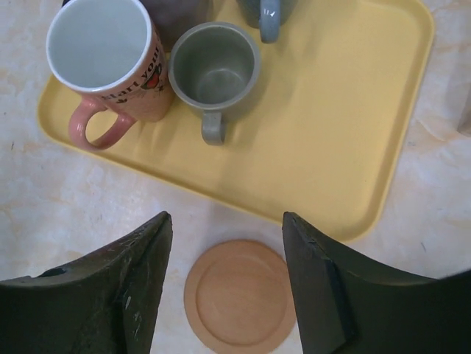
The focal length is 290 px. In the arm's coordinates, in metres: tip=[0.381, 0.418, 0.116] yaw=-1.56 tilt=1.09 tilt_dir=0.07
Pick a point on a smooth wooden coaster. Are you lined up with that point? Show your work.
Smooth wooden coaster: pixel (239, 307)
Where the gripper would land if lowered straight down: (240, 228)
Gap right in the image ~ -0.001 m
Gap up in the image ~ -0.062 m
Image right, in the arm's axes = (cos(yaw), sin(yaw)) = (cos(-1.56), sin(-1.56)) = (0.011, -1.000)
Image up, in the arm's axes = (-sin(yaw), cos(yaw)) = (1.000, 0.011)
Move = gap right * image right + gap up * image up = -0.001 * (0.011, -1.000) + (-0.062) * (1.000, 0.011) = (-0.062, 0.000) m
New position = tip + move = (0.381, 0.418) + (-0.062, 0.000) = (0.319, 0.418) m
Distance to move = sqrt((-0.062)**2 + 0.000**2) = 0.062 m
Lined up (within 0.02 m)? 0.062 >= 0.02, so no
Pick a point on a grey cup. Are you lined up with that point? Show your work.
Grey cup: pixel (215, 58)
Where the gripper would land if lowered straight down: (240, 228)
Gap right in the image ~ -0.020 m
Gap up in the image ~ 0.134 m
Image right, in the arm's axes = (cos(yaw), sin(yaw)) = (cos(-1.56), sin(-1.56)) = (0.011, -1.000)
Image up, in the arm's axes = (-sin(yaw), cos(yaw)) = (1.000, 0.011)
Move = gap right * image right + gap up * image up = -0.020 * (0.011, -1.000) + 0.134 * (1.000, 0.011) = (0.134, 0.021) m
New position = tip + move = (0.381, 0.418) + (0.134, 0.021) = (0.515, 0.439) m
Distance to move = sqrt(0.134**2 + 0.021**2) = 0.136 m
Lined up (within 0.02 m)? 0.136 >= 0.02, so no
